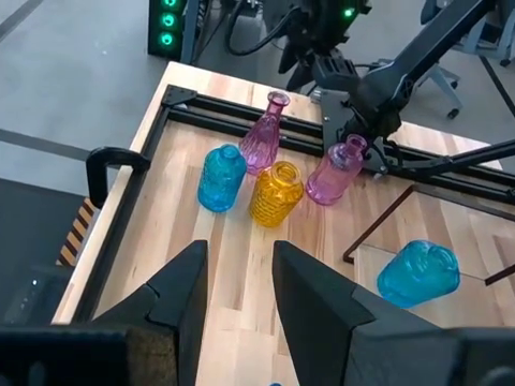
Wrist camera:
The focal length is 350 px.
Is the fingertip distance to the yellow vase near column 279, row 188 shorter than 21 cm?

No.

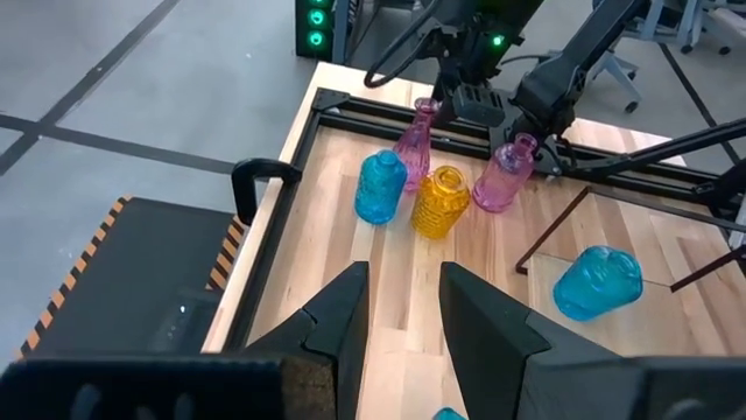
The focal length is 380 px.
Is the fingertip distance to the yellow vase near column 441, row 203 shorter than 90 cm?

Yes.

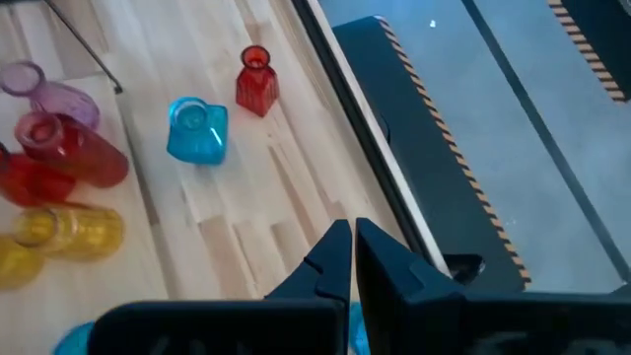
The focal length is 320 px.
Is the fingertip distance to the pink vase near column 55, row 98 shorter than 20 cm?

No.

